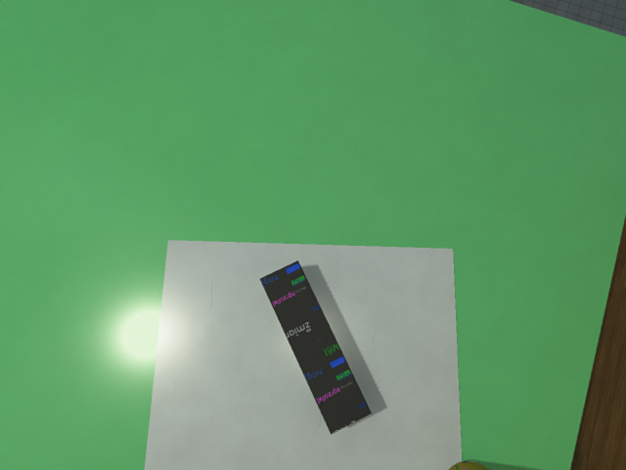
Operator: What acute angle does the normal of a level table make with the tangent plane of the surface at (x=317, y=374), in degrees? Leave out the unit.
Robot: 90
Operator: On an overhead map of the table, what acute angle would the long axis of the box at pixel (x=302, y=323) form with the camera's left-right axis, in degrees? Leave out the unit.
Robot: 64
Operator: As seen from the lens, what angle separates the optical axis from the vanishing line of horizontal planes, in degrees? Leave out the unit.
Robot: 77
